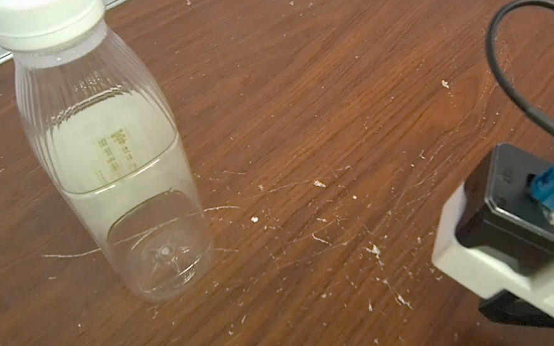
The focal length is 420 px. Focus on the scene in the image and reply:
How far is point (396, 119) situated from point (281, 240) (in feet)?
0.491

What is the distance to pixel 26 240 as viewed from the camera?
326 millimetres

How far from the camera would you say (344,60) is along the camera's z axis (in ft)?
1.382

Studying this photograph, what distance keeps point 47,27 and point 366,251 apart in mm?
233

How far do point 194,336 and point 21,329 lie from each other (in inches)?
4.42

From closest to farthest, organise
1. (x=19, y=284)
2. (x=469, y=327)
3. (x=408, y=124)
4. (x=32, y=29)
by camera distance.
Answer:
(x=32, y=29), (x=469, y=327), (x=19, y=284), (x=408, y=124)

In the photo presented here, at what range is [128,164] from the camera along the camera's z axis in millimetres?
200

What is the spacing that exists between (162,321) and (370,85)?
260mm

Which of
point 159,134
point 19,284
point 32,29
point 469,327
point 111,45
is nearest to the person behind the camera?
point 32,29

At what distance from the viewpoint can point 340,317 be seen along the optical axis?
0.914 feet

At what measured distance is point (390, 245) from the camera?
304 millimetres

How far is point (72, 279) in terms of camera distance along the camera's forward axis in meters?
0.306

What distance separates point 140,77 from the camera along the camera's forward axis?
19.1 centimetres

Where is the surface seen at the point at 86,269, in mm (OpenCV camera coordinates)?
(-131, 61, 309)

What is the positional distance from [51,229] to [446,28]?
0.416m

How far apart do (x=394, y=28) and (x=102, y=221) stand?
0.359 m

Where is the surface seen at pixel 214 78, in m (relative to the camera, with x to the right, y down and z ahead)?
(-0.060, -0.087, 0.415)

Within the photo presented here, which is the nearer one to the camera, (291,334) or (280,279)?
(291,334)

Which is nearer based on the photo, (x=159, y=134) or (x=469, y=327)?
(x=159, y=134)

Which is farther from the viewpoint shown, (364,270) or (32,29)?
(364,270)

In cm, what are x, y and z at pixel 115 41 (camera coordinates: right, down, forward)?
(-6.8, -5.2, 18.0)

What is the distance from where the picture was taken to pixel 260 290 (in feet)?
0.958

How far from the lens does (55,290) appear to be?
30.2cm
